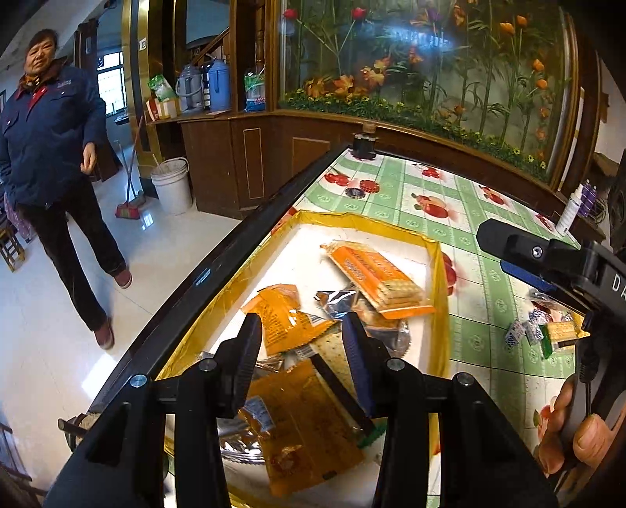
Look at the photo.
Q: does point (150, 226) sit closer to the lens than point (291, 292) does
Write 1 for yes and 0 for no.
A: 0
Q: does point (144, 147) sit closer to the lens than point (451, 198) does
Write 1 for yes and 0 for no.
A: 0
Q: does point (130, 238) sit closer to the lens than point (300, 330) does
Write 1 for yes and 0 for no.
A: 0
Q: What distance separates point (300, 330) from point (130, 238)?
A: Approximately 184 cm
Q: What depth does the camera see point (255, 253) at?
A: Approximately 24 cm
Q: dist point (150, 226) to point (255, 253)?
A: Approximately 177 cm
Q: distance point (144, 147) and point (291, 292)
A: Approximately 217 cm
